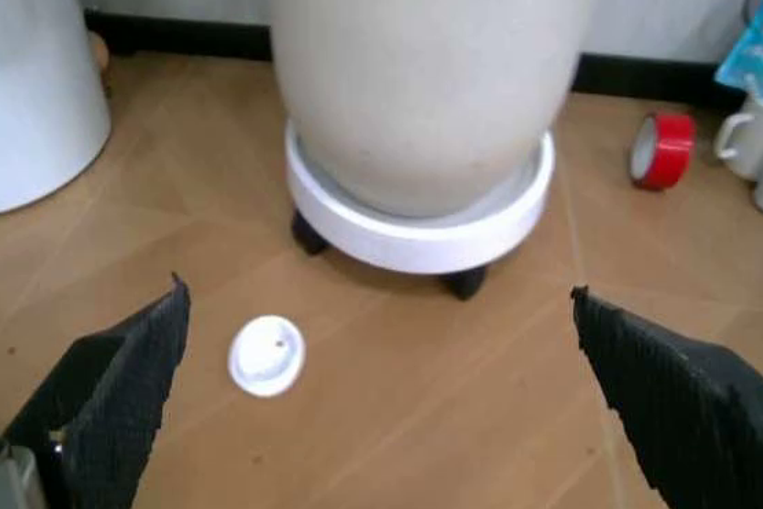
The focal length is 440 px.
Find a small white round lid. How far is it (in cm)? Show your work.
Position in the image: (267, 355)
Endpoints: (233, 339), (300, 372)
Apparent span = √((300 − 233)² + (372 − 339)²) = 75 px
True span ≈ 9.5 cm
Distance from the camera = focal length × true span ÷ apparent span = 440 × 9.5 ÷ 75 = 55.7 cm
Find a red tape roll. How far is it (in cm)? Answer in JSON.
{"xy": [660, 147], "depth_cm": 69.9}
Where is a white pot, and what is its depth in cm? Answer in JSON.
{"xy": [426, 85], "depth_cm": 44.1}
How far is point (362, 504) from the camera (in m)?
0.48
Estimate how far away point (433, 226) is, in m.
0.56
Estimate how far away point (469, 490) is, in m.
0.49
